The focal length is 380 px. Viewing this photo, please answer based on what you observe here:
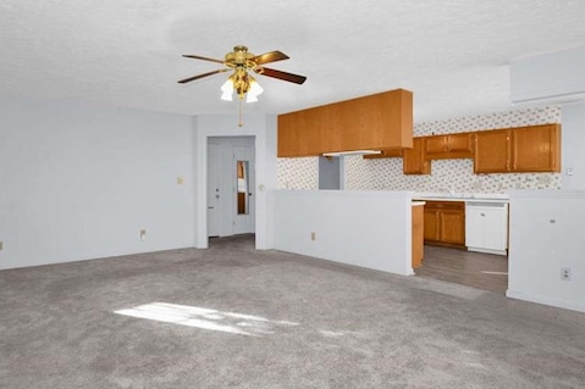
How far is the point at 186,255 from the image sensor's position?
6338 mm

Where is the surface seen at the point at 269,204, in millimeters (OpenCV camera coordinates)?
(-445, 179, 7075)

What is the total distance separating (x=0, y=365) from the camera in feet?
8.00

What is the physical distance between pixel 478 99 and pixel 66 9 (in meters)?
5.54

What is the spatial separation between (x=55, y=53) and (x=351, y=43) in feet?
9.33

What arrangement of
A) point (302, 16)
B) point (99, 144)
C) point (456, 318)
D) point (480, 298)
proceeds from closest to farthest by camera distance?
point (302, 16) → point (456, 318) → point (480, 298) → point (99, 144)

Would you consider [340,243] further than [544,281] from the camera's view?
Yes

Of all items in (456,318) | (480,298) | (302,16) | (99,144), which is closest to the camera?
(302,16)

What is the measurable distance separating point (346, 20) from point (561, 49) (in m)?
2.29

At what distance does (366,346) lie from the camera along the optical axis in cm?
292

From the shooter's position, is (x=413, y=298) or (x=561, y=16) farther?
(x=413, y=298)

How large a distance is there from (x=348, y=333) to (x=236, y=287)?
1.71 meters

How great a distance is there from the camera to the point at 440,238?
7517 millimetres

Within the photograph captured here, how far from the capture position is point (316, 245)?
6.42 meters

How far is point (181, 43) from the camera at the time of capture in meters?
3.38

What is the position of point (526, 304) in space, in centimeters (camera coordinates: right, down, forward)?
(238, 112, 415)

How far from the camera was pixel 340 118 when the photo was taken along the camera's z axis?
238 inches

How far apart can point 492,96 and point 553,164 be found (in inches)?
67.2

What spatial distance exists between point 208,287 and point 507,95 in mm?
4976

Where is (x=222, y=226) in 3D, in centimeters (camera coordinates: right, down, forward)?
(-159, 72, 860)

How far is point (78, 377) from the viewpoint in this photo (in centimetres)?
232

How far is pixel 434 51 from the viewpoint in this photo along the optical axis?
12.6ft

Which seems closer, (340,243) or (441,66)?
(441,66)
